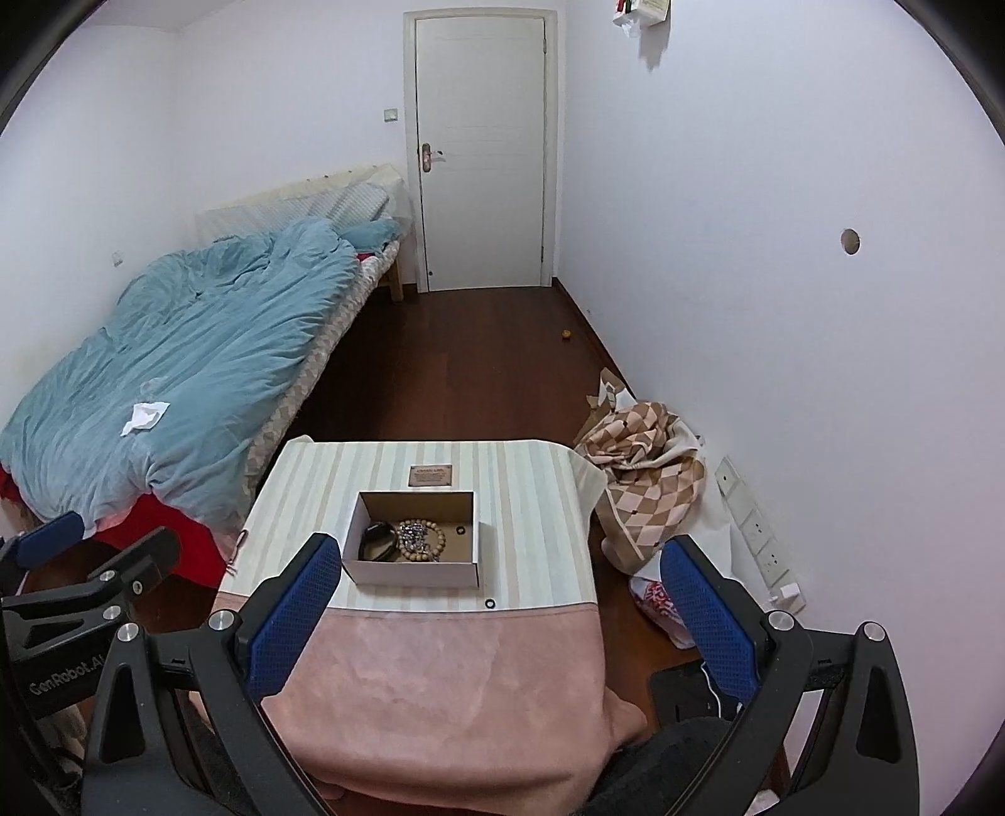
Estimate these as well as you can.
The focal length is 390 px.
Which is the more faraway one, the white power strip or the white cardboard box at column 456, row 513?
white power strip
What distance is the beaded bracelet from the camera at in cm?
55.2
